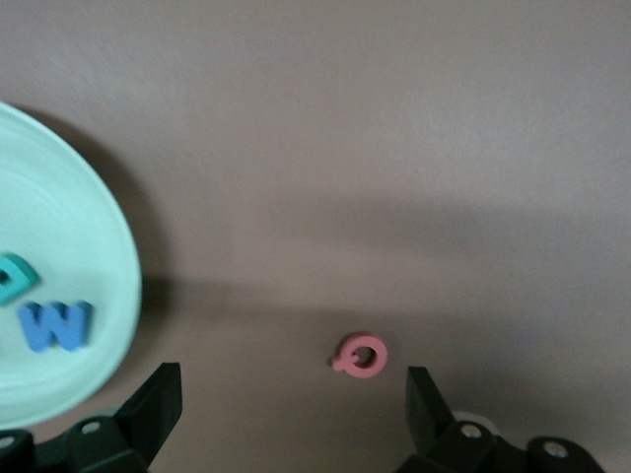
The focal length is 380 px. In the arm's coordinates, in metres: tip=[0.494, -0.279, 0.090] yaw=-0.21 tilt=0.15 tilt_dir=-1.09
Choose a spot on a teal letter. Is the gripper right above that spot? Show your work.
Teal letter: at (15, 279)
Where the gripper would land: (289, 304)
Gap right in the picture ≈ -0.163 m
Gap up in the picture ≈ 0.030 m
Picture right, in the arm's axes = (cos(yaw), sin(yaw)) = (cos(-0.21), sin(-0.21)) = (0.978, -0.208)
Picture up, in the arm's axes = (-sin(yaw), cos(yaw)) = (0.208, 0.978)
Move = gap right × picture right + gap up × picture up = -0.163 × (0.978, -0.208) + 0.030 × (0.208, 0.978) = (-0.153, 0.063) m
New position = tip + move = (0.494, -0.279) + (-0.153, 0.063) = (0.341, -0.216) m
Distance to move = √((-0.153)² + 0.063²) = 0.165 m
Lined up (within 0.02 m)? 0.165 ≥ 0.02, so no
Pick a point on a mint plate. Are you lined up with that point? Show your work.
Mint plate: at (69, 237)
Where the gripper would land: (289, 304)
Gap right in the picture ≈ -0.133 m
Gap up in the picture ≈ 0.052 m
Picture right, in the arm's axes = (cos(yaw), sin(yaw)) = (cos(-0.21), sin(-0.21)) = (0.978, -0.208)
Picture up, in the arm's axes = (-sin(yaw), cos(yaw)) = (0.208, 0.978)
Move = gap right × picture right + gap up × picture up = -0.133 × (0.978, -0.208) + 0.052 × (0.208, 0.978) = (-0.119, 0.079) m
New position = tip + move = (0.494, -0.279) + (-0.119, 0.079) = (0.375, -0.200) m
Distance to move = √((-0.119)² + 0.079²) = 0.143 m
Lined up (within 0.02 m)? 0.143 ≥ 0.02, so no
